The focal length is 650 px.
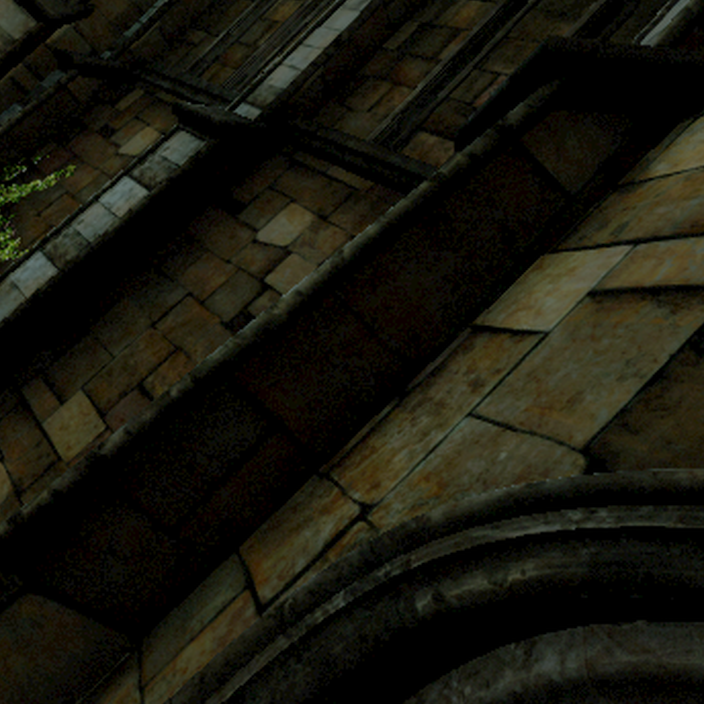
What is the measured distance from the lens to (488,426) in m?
2.03

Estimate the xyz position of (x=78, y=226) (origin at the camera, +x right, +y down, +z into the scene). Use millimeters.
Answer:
(-2694, -1242, 6120)

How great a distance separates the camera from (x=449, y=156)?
587 cm

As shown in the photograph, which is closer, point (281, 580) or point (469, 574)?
point (469, 574)

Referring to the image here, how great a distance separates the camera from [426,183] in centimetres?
264

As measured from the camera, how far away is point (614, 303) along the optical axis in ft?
6.93

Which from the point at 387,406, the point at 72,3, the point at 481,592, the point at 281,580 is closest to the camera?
the point at 481,592

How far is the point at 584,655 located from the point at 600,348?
32.9 inches

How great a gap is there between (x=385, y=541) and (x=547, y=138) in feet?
6.40

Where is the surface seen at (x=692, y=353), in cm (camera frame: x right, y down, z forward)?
(82, 0, 171)

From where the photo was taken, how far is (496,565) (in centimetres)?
152

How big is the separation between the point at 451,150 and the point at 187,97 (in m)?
3.80

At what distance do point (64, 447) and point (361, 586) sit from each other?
4284 millimetres

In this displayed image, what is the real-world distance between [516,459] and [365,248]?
109 centimetres

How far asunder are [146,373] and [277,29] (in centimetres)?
512

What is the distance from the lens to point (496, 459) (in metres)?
1.86

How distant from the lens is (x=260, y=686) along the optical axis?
1679mm

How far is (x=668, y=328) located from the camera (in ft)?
5.98

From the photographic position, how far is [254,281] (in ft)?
18.7

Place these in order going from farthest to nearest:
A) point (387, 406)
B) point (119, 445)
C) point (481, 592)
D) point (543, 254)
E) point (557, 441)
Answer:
point (543, 254) > point (387, 406) > point (119, 445) > point (557, 441) > point (481, 592)

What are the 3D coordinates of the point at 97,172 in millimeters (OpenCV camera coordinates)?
(-3159, -2216, 7688)

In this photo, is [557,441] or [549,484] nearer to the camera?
[549,484]

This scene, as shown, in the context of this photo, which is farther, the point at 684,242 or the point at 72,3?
the point at 72,3
